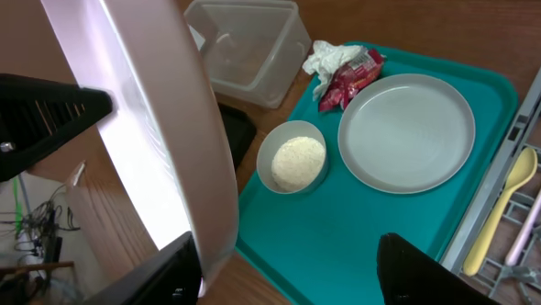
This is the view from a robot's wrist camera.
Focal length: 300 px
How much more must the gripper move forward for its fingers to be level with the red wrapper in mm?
394 millimetres
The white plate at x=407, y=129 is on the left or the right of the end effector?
right
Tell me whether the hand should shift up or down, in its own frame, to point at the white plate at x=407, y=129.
down
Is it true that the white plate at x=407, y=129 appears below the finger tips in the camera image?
no
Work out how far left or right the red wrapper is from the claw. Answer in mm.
right: 105 millimetres
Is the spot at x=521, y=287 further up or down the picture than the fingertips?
down
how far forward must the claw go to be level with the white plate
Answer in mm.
335 millimetres
